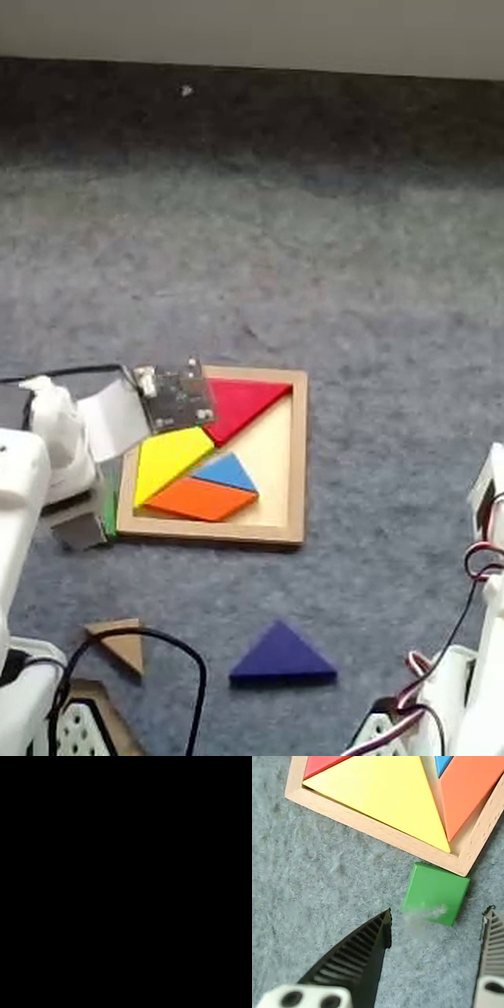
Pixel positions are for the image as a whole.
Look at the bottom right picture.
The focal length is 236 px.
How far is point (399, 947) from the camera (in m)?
0.176
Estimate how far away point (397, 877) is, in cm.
15.7
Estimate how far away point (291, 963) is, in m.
0.198
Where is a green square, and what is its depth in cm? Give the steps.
Pixel: (435, 893)
Endpoints: (408, 885), (462, 903)
Size in the image = √((462 - 408)² + (903 - 885)²) = 57 px
Actual size ≈ 3.5 cm
Depth = focal length × actual size / size in the image = 236 × 3.5 / 57 = 14.5 cm
